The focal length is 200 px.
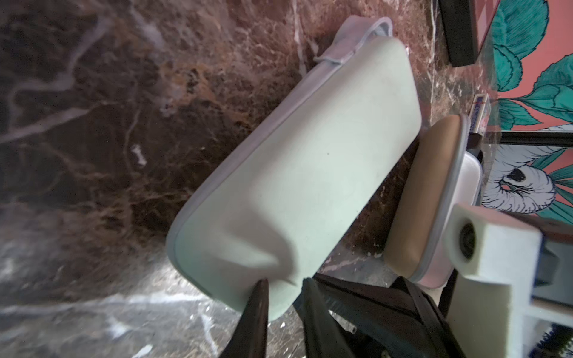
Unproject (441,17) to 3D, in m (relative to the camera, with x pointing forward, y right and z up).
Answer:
(0.230, 0.184, 0.168)

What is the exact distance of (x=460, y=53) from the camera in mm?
260

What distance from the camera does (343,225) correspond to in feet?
0.378

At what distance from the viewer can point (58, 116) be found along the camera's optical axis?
0.231 ft

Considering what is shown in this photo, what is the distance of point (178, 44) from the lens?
8.7 centimetres

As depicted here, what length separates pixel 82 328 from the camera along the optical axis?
0.084 meters

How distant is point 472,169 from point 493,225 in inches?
6.05

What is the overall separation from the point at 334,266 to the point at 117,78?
0.190 meters

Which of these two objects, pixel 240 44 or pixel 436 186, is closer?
pixel 240 44

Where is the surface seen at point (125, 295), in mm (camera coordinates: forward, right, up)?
(91, -70, -52)

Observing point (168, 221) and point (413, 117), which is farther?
point (413, 117)

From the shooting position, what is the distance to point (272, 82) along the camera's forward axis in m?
0.116

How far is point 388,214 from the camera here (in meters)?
0.227

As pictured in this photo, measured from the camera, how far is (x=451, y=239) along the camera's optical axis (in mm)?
105

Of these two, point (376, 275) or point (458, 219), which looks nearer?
point (458, 219)

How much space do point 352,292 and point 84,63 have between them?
0.563 ft

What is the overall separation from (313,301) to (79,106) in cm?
11.0

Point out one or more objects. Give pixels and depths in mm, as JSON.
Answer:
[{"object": "brown marble table", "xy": [93, 124], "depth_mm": 76}, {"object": "mint-green oblong clamshell sleeve", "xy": [294, 161], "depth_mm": 87}]
